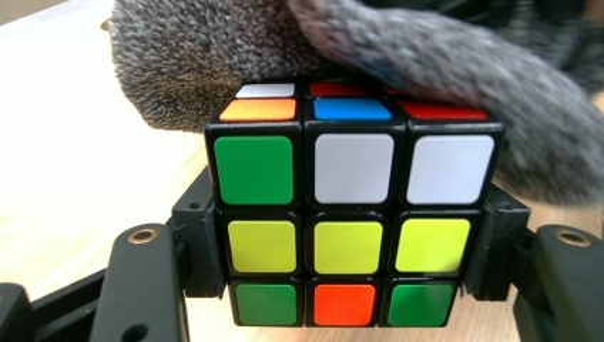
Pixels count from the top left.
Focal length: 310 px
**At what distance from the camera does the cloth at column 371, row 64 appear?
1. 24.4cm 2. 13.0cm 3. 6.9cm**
3. 6.9cm

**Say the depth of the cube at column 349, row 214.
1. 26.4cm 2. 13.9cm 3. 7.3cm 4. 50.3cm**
3. 7.3cm

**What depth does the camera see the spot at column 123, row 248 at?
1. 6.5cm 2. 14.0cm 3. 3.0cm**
1. 6.5cm

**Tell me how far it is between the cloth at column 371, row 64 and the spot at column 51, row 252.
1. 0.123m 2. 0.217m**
2. 0.217m

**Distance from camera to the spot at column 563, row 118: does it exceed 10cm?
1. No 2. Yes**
1. No

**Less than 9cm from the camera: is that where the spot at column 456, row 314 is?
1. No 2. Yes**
1. No

